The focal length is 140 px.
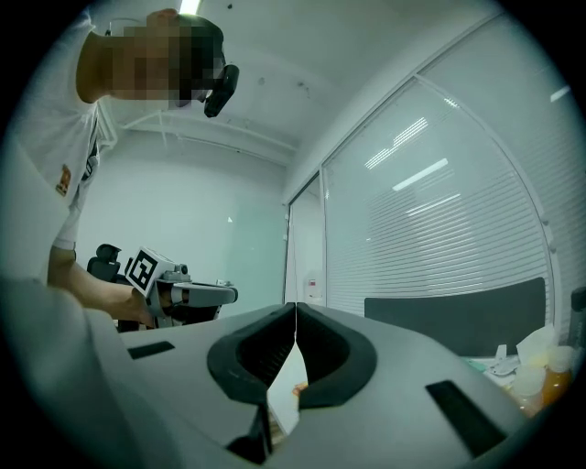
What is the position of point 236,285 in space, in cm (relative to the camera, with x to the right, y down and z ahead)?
(-75.7, 67.6, 167.3)

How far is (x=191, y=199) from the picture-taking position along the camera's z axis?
1.777 meters

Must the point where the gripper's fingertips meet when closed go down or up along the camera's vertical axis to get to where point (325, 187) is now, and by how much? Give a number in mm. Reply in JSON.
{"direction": "up", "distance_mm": 534}

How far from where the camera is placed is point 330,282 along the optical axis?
40.32 inches

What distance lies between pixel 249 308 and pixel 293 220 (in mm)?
1462

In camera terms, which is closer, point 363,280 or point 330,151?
point 363,280

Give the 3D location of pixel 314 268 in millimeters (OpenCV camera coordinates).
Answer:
(338, 593, 2279)

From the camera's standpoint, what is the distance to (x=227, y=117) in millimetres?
1895

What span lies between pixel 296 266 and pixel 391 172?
71.35 inches

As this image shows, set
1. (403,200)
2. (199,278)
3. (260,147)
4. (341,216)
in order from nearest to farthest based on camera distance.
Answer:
(403,200), (341,216), (199,278), (260,147)

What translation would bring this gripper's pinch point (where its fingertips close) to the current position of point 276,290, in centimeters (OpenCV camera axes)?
(-24.5, 72.9, 169.6)

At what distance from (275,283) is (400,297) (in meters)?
1.552

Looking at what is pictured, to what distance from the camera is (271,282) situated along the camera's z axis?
1821 millimetres

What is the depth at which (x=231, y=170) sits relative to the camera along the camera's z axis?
2.173 m

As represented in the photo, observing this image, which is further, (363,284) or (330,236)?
(330,236)

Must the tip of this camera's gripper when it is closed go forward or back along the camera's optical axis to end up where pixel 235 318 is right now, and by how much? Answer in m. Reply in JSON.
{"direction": "back", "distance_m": 0.036}

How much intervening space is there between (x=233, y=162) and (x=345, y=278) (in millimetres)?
2566

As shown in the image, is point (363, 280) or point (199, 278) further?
point (199, 278)

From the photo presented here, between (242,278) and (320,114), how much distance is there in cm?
274.0

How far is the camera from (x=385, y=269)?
67.1cm

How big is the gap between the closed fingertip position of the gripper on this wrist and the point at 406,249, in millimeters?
743

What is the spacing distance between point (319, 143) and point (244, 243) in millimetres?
1698

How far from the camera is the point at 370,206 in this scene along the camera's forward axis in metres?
0.844

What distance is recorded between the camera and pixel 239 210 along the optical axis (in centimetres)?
200.1

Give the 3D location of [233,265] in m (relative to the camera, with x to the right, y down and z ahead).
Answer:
(-0.824, 0.421, 1.739)

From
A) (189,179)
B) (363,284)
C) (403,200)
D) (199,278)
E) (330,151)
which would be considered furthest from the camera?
(189,179)

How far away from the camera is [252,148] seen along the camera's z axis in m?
2.372
